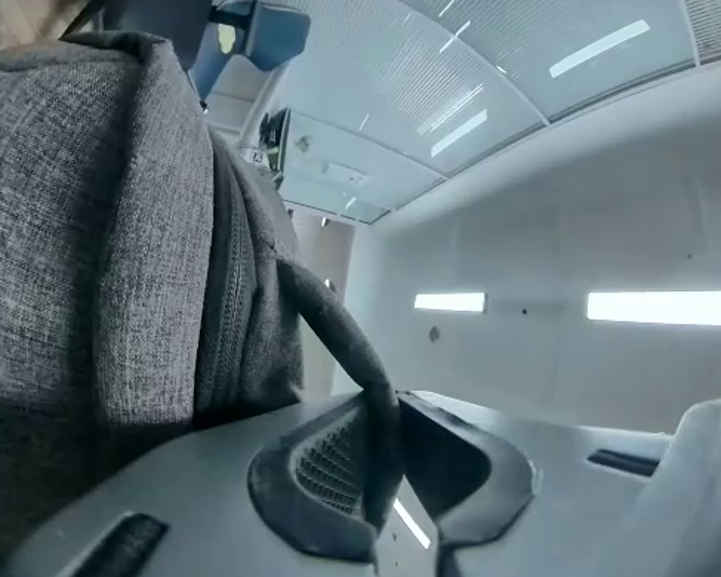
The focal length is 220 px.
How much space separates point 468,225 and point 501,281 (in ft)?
2.901

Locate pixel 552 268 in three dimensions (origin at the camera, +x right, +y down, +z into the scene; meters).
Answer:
(2.144, -0.215, 1.966)

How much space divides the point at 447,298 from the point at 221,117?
2965mm

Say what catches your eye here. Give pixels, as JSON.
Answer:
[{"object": "grey bag", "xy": [61, 243]}]

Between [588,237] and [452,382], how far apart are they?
2677 mm

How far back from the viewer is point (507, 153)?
1453 millimetres

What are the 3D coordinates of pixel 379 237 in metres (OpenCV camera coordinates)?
(0.355, -0.967, 4.126)

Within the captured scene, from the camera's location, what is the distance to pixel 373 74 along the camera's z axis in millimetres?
1054

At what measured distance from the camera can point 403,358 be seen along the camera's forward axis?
397.2cm

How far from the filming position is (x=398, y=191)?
2.539 metres

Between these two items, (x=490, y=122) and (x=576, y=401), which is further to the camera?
(x=576, y=401)

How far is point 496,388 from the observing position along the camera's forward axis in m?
2.447

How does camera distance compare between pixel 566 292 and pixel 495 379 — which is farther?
pixel 495 379

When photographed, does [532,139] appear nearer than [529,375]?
Yes

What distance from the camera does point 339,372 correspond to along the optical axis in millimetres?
3897

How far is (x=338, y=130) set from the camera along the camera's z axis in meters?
1.651

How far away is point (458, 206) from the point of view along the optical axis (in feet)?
8.531

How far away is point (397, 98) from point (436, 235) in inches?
89.66
